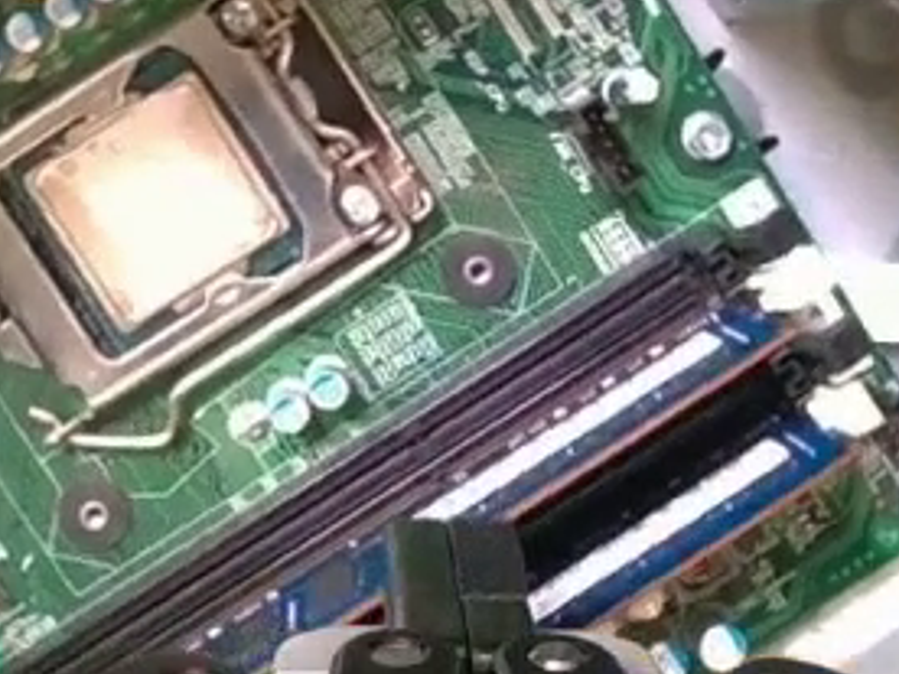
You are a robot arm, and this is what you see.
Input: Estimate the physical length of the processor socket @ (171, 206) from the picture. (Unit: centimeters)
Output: About 6.8 centimeters, I think.
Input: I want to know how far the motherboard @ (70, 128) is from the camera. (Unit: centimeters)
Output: About 20.5 centimeters from the camera.
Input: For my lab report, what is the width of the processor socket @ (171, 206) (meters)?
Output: Close to 0.047 meters.
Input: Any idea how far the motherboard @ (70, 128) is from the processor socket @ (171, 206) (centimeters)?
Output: Estimated: 2.0 centimeters.
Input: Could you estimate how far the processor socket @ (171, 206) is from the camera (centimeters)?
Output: About 20.6 centimeters.
